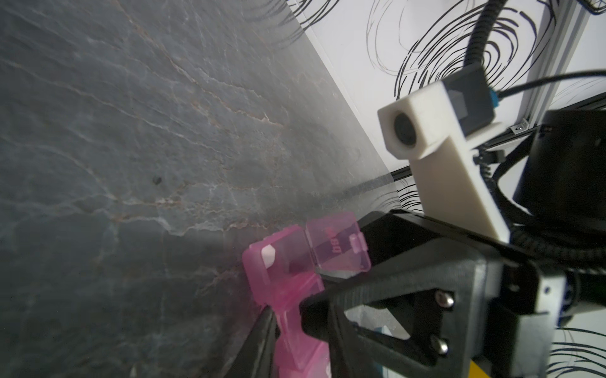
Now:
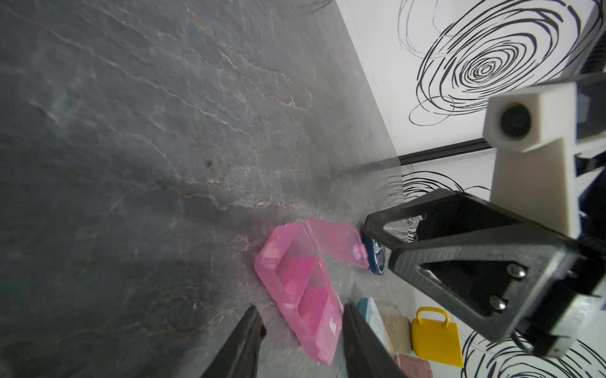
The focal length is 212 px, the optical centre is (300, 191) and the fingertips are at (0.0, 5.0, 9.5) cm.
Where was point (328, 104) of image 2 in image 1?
[308, 121]
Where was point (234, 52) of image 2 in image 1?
[191, 66]
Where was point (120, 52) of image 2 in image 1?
[28, 53]
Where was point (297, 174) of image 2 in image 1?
[278, 191]
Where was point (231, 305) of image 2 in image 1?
[194, 362]
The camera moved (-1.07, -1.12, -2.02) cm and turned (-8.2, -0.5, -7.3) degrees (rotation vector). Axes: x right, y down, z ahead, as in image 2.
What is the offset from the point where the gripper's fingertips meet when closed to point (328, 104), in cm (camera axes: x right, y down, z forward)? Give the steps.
In image 1: (308, 121)
Lens distortion: small
With the camera's turn undone = (308, 121) rotated by (8.2, 0.5, 7.3) degrees = (322, 87)
Parallax in y = 87 - 104 = -17 px
Pixels from centre = 87 - 191 = -104 px
Depth = (focal length * move down - pixels from centre * move ahead) / parallax = (212 * (-1.12) - (-104) * (-2.02)) / (-17) = (-237.44 - 210.08) / (-17) = -447.52 / (-17) = 26.3 cm
Right of the camera ~ 3.5 cm
Down from the camera ~ -10.2 cm
Offset = (right, down, depth) - fingertips = (3.5, -10.2, 26.3) - (0.0, 5.0, 9.5) = (3.5, -15.2, 16.8) cm
Between the fingers? no
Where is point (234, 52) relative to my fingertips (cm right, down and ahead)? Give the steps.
In image 1: (191, 66)
Lens distortion: small
With the camera's turn undone = (191, 66) rotated by (8.2, 0.5, 7.3) degrees = (202, 7)
Parallax in y = 7 - 52 = -45 px
Pixels from centre = 7 - 191 = -184 px
Depth = (focal length * move down - pixels from centre * move ahead) / parallax = (212 * (-1.12) - (-184) * (-2.02)) / (-45) = (-237.44 - 371.68) / (-45) = -609.12 / (-45) = 13.5 cm
Right of the camera ~ -4.2 cm
Down from the camera ~ -8.3 cm
Offset = (right, down, depth) - fingertips = (-4.2, -8.3, 13.5) - (0.0, 5.0, 9.5) = (-4.2, -13.3, 4.0) cm
Between the fingers? no
